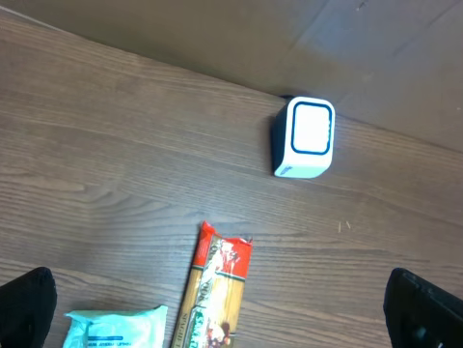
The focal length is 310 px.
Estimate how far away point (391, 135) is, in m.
0.664
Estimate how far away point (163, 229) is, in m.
0.487
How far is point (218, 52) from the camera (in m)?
0.534
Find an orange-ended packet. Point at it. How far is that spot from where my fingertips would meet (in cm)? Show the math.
Where the fingertips would meet: at (213, 286), depth ≈ 9.5 cm
Orange-ended packet: at (206, 325), depth ≈ 43.0 cm
Forward = object depth − fingertip depth = 43.0 − 9.5 = 33.5 cm
Right of the fingertips ≈ -1.2 cm
Down from the fingertips ≈ 17.3 cm
Total distance = √(forward² + right² + down²) = √(33.5² + (-1.2)² + 17.3²) = 37.7 cm
